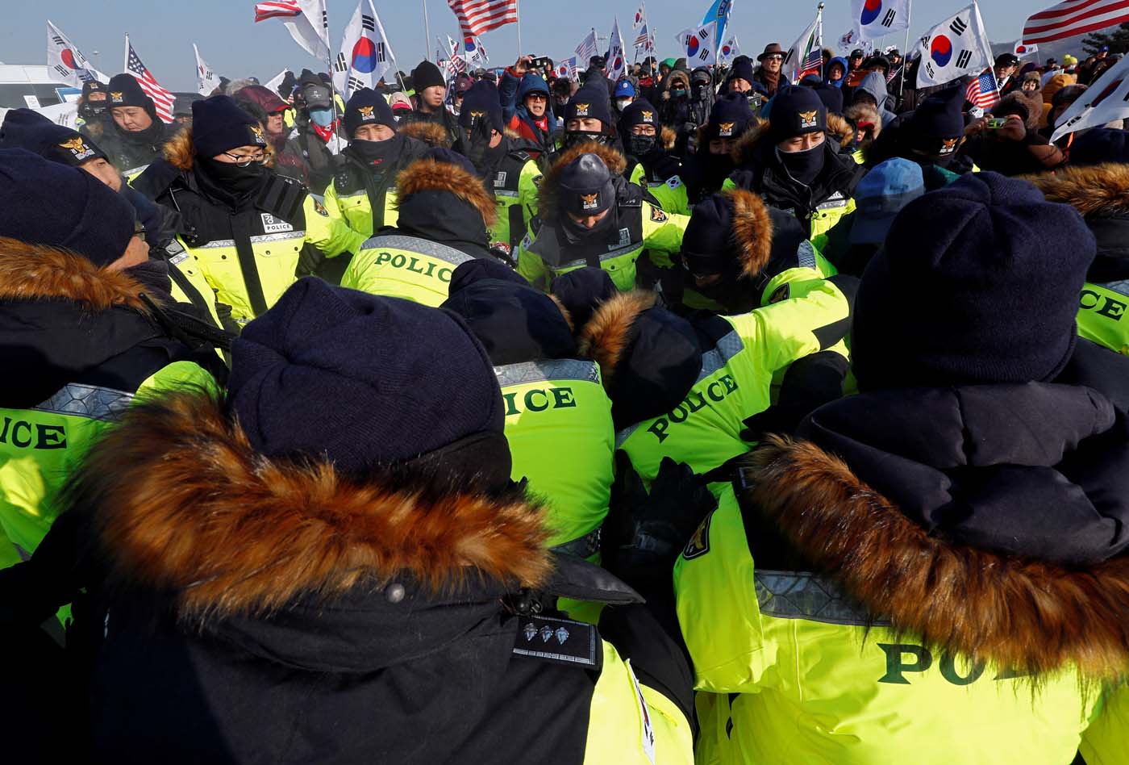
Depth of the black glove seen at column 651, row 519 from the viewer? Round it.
0.95 m.

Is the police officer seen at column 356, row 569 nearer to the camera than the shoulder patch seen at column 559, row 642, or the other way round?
The police officer.

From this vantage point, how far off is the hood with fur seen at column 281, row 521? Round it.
0.50 m.

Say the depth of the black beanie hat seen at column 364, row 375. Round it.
0.56 m.

